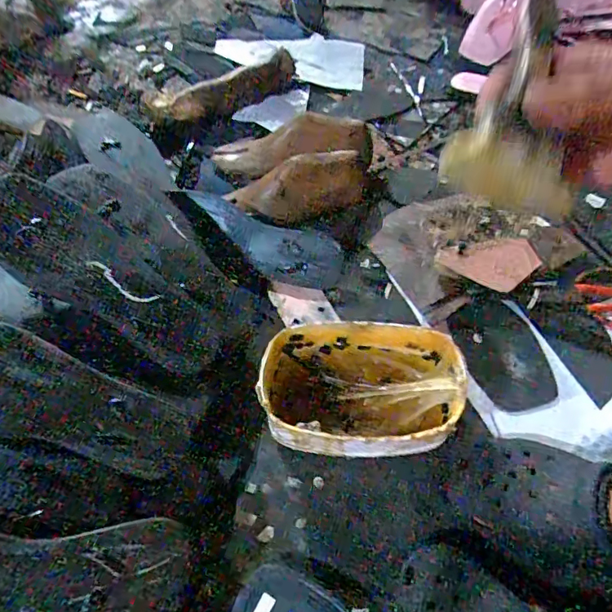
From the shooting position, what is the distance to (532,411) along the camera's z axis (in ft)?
1.756

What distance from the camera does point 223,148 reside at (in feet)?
2.353

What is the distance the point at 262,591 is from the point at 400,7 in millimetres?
1182

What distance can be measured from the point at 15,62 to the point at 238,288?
2.105 feet

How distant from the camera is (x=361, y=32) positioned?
46.18 inches

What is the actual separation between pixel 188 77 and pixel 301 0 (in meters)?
0.398

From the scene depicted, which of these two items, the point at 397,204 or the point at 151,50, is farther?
the point at 151,50

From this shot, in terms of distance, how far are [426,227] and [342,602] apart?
464 mm

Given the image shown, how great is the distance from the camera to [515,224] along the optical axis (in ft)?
2.225

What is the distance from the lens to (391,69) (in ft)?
2.819

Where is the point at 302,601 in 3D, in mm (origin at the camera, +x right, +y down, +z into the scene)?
(-3, 267, 424)

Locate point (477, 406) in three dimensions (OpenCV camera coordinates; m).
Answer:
(0.197, 0.115, 0.538)

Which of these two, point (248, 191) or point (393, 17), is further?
point (393, 17)

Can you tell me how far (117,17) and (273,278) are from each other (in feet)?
2.203

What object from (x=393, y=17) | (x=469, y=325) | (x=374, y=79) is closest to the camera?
(x=469, y=325)

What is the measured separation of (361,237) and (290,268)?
107 millimetres

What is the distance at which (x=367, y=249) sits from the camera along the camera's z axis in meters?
0.633

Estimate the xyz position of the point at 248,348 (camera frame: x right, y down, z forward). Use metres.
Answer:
(-0.070, 0.051, 0.570)

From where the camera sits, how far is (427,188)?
703mm

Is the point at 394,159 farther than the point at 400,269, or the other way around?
the point at 394,159

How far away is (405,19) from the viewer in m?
1.102

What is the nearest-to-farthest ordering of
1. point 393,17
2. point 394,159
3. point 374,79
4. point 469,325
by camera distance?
1. point 469,325
2. point 394,159
3. point 374,79
4. point 393,17

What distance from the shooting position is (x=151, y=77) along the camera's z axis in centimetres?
85.4
